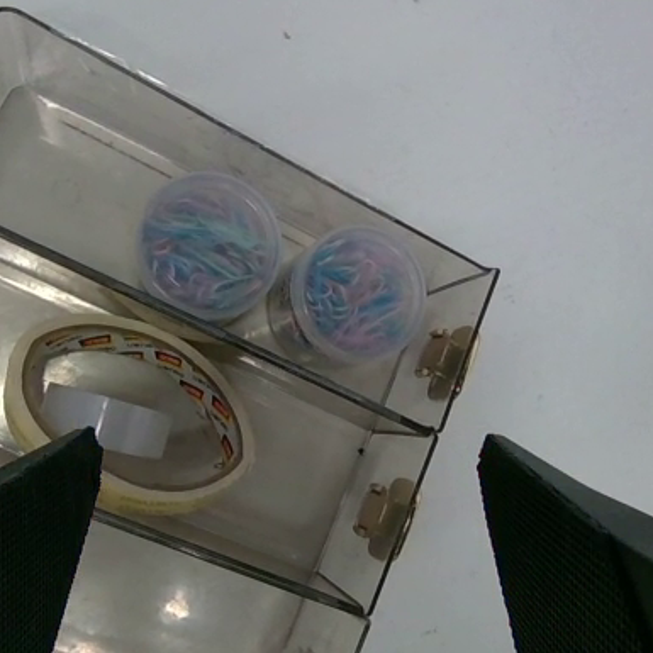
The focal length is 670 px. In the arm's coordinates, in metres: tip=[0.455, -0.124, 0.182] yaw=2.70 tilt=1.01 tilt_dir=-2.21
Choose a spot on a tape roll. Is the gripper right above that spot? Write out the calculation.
Tape roll: at (143, 343)
Spot straight below the gripper: (193, 437)
Offset right in the picture: about -0.025 m
Offset up in the picture: about 0.040 m
Picture right, in the arm's axes = (cos(yaw), sin(yaw)) = (cos(2.70), sin(2.70)) = (-0.904, 0.427)
Picture up, in the arm's axes = (-sin(yaw), cos(yaw)) = (-0.427, -0.904)
Move = offset right * picture right + offset up * picture up = -0.025 * (-0.904, 0.427) + 0.040 * (-0.427, -0.904) = (0.006, -0.047) m
New position = tip + move = (0.455, -0.124) + (0.006, -0.047) = (0.461, -0.171) m
Distance to move = sqrt(0.006^2 + (-0.047)^2) = 0.047 m
Lined up (within 0.02 m)? 0.047 >= 0.02, so no
